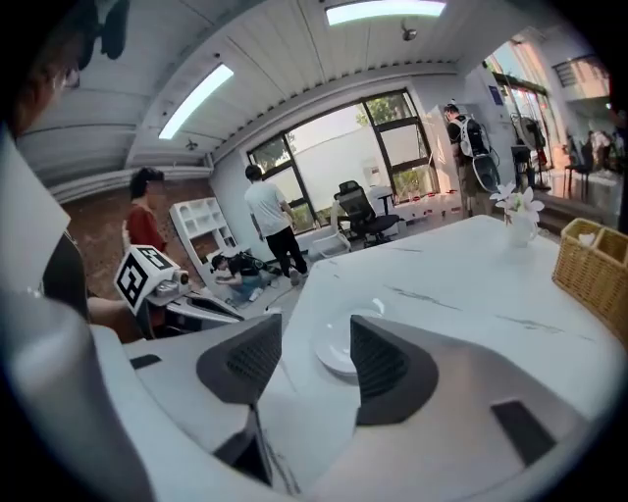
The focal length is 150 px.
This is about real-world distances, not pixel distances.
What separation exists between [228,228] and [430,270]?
367.4 centimetres

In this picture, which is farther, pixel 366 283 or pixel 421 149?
pixel 421 149

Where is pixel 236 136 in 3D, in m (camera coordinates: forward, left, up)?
(2.511, 1.682, 2.311)

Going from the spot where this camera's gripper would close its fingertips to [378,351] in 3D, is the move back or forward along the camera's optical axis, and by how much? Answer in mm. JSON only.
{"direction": "back", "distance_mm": 36}

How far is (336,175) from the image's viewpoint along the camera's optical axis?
281.9 cm

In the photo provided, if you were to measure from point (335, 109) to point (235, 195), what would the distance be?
2.860 meters

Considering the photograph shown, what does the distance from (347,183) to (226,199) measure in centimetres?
286.5

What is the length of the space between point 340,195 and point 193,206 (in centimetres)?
282.8

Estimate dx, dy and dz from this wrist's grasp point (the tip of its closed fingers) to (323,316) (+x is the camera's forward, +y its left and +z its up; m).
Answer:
(0.197, -0.022, -0.101)

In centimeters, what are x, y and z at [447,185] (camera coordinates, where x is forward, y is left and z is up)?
(207.9, -241.5, 109.6)

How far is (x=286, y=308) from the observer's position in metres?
1.728

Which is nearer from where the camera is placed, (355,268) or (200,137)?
(355,268)

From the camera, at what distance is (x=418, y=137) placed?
7.292 feet

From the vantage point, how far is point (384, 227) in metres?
1.768

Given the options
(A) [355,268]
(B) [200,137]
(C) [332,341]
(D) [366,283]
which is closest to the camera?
(C) [332,341]

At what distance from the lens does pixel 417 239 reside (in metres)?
0.447

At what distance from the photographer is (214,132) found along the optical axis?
2127 mm

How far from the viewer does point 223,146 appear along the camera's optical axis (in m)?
2.646

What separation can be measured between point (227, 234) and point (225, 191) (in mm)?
1069

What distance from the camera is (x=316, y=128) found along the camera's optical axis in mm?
2556

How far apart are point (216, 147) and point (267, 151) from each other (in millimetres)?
1218

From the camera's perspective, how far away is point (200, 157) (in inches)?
104.04

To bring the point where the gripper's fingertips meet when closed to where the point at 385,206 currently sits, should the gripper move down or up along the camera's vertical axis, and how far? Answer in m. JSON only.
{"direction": "up", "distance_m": 0.624}

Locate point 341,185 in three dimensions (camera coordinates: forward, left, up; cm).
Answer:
(216.5, -39.4, 91.5)

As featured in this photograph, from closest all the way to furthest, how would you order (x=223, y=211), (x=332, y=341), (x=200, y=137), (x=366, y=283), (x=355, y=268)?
1. (x=332, y=341)
2. (x=366, y=283)
3. (x=355, y=268)
4. (x=200, y=137)
5. (x=223, y=211)

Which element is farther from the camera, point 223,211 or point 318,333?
point 223,211

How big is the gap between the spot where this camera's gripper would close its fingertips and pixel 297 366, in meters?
0.183
